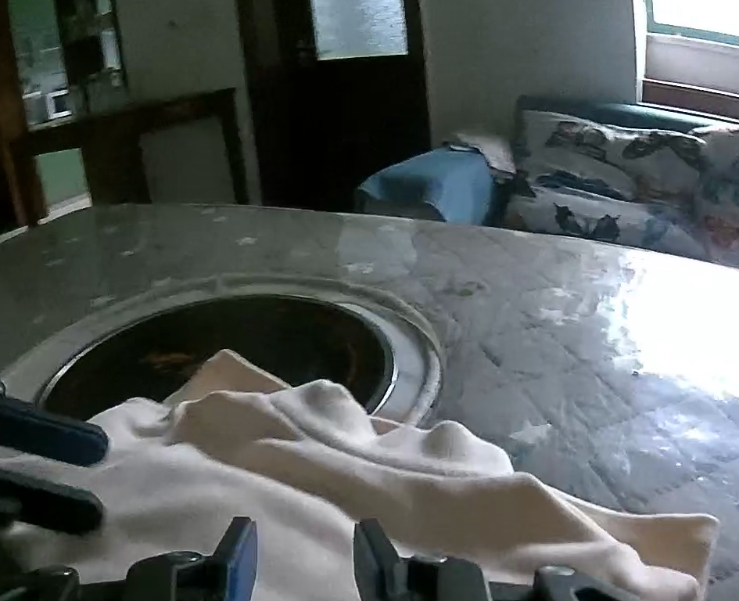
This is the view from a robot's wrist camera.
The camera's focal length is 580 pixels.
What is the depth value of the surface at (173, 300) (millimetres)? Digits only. 467
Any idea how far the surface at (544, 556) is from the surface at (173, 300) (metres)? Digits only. 0.388
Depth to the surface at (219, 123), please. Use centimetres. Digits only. 259.3
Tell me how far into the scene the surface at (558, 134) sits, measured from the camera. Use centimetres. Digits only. 168.4
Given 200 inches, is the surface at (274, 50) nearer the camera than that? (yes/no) Yes.
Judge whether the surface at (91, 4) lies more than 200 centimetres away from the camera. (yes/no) Yes.
